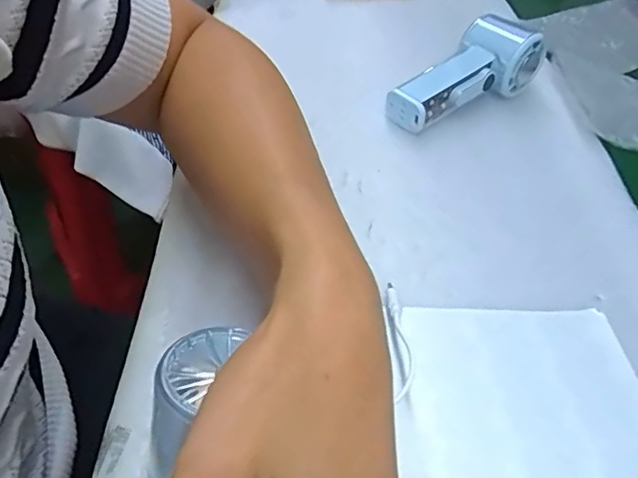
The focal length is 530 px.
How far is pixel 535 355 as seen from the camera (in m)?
0.30

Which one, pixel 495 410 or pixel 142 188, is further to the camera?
pixel 142 188

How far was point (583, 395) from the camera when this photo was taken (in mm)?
283

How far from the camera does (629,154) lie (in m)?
0.47

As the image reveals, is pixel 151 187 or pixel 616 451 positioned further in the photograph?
pixel 151 187

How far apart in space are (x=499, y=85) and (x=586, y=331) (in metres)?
0.26

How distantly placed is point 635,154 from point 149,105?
410mm

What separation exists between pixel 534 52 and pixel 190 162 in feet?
1.14

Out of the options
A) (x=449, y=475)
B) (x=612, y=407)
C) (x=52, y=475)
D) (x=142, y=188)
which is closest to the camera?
(x=449, y=475)

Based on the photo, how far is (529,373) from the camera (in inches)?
11.61

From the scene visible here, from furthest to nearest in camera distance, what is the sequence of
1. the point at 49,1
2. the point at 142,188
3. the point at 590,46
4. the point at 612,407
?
the point at 142,188, the point at 590,46, the point at 612,407, the point at 49,1

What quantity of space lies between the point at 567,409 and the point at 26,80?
1.005 ft

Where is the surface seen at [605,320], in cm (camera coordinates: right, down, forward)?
(16.8, 4.8, 32.2)

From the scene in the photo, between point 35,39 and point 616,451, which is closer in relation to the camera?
point 35,39

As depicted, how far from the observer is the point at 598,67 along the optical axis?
1.725 ft

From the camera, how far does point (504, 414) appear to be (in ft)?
0.91

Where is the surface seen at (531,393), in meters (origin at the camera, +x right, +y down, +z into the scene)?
(0.111, 0.081, 0.286)

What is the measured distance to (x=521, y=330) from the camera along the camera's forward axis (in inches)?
12.38

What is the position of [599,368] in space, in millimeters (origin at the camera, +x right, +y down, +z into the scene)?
(153, 71, 300)

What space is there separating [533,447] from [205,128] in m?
0.23

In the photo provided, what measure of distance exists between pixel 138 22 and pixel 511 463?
0.29 metres

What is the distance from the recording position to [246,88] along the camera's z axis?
0.940ft

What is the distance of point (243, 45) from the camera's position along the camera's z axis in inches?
12.30
